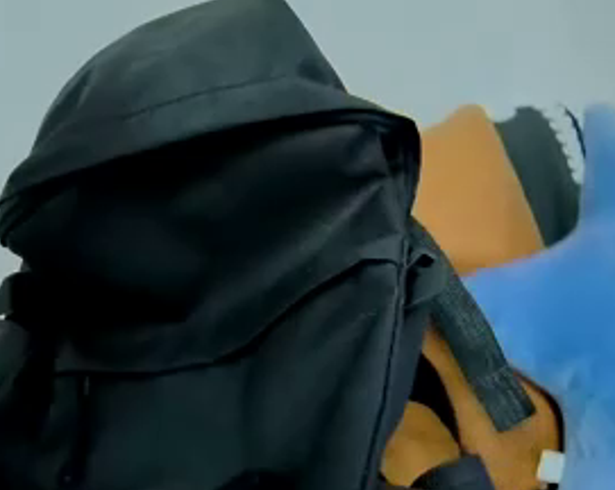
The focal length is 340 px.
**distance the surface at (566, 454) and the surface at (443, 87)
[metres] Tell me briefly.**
I get 0.448 m.

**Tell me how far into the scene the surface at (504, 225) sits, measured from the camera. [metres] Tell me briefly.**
Approximately 0.307 m.

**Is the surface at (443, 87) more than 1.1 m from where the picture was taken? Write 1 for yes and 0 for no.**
0

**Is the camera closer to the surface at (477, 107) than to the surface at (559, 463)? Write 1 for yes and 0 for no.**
0

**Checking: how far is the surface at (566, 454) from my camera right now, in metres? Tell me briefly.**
The depth is 0.185 m.

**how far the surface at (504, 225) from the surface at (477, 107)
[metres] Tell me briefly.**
It's about 0.158 m.

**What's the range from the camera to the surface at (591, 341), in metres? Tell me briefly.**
Maybe 0.174 m.

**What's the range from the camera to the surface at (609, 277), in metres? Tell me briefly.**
It's 0.174 m away.

